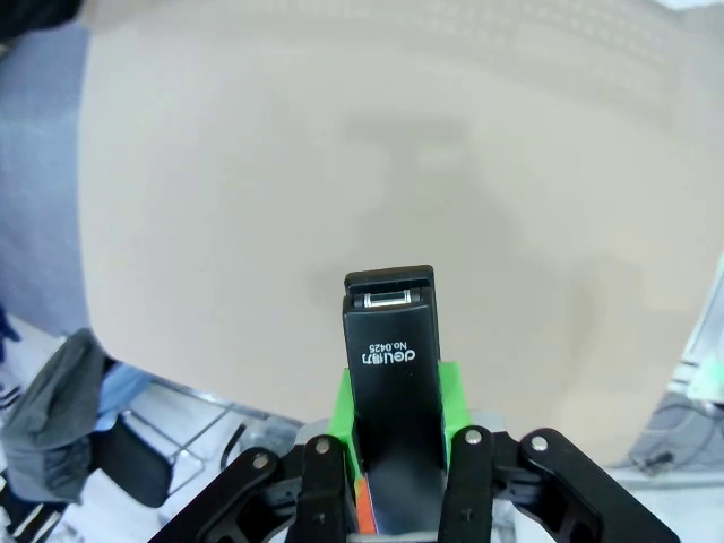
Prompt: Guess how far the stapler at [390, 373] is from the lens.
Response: 12.0 centimetres.

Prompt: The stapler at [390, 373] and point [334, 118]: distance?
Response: 21.4 centimetres.

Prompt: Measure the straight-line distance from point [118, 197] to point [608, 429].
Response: 51.2 centimetres.

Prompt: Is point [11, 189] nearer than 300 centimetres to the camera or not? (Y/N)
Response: Y.

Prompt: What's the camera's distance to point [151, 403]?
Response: 173.5 centimetres.

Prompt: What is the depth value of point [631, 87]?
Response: 23.0 centimetres.

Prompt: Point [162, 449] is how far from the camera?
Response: 184.7 centimetres.

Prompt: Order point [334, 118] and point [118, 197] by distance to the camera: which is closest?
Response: Point [334, 118].

